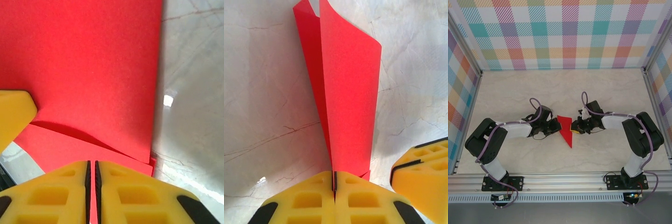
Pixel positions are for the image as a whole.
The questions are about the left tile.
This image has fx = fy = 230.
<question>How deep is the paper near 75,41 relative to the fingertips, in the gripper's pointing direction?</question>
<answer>1.4 in</answer>
